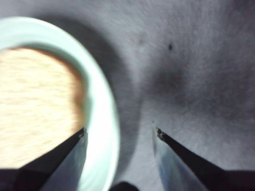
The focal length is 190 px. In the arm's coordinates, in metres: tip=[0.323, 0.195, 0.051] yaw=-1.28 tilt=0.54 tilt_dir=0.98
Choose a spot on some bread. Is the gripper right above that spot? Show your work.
Bread: pixel (27, 104)
Spot straight below the gripper: (135, 126)
Error right in the picture ≈ -0.097 m
Error up in the picture ≈ 0.018 m
Picture right, in the arm's axes = (cos(yaw), sin(yaw)) = (cos(-1.28), sin(-1.28)) = (0.287, -0.958)
Picture up, in the arm's axes = (-sin(yaw), cos(yaw)) = (0.958, 0.287)
Move = error right × picture right + error up × picture up = -0.097 × (0.287, -0.958) + 0.018 × (0.958, 0.287) = (-0.011, 0.098) m
Target = tip + move = (0.323, 0.195) + (-0.011, 0.098) = (0.312, 0.293) m
Distance to move = √((-0.011)² + 0.098²) = 0.099 m
Lined up (within 0.02 m)? 0.099 ≥ 0.02, so no
